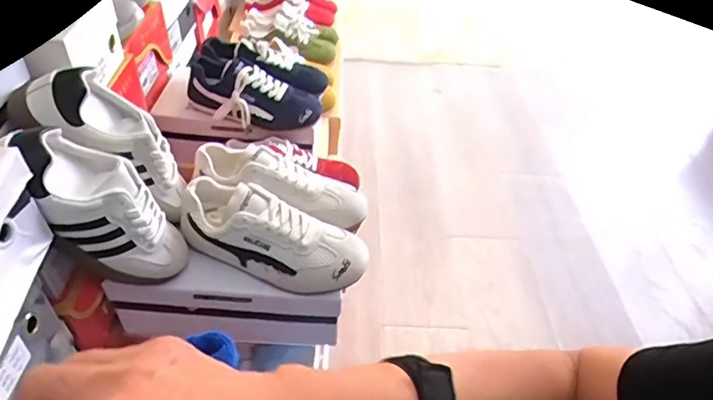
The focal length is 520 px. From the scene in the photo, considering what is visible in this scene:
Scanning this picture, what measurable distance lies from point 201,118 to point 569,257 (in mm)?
1020

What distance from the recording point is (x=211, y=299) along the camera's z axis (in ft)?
2.024

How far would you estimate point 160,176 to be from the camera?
603 millimetres

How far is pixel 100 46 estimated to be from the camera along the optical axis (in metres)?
0.660

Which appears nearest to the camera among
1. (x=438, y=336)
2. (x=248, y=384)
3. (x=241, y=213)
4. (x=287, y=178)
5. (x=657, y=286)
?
(x=248, y=384)

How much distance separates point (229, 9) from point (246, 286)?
1.030m

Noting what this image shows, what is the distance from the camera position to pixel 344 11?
8.502ft

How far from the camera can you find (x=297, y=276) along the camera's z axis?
23.55 inches

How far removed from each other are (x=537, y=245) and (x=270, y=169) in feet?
3.179

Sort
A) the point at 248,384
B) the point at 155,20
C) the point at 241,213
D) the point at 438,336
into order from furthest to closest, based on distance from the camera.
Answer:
the point at 438,336 → the point at 155,20 → the point at 241,213 → the point at 248,384

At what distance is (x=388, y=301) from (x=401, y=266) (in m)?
0.108

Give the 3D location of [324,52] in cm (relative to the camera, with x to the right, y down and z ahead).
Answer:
(-7.9, -36.4, 127.1)

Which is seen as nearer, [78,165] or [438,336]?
[78,165]

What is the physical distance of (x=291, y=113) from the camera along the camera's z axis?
0.842 m

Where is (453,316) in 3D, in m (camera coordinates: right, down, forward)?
(0.230, 0.277, 1.226)

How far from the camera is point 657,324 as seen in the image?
133.8 centimetres

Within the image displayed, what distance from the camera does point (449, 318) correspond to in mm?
1223

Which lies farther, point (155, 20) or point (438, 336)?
point (438, 336)

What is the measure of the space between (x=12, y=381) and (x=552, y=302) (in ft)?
4.050

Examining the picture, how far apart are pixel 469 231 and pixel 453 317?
455 mm

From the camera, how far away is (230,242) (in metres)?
0.597

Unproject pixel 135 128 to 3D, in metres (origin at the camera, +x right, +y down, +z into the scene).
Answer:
(-0.236, -0.076, 0.554)

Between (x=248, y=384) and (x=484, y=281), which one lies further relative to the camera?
(x=484, y=281)
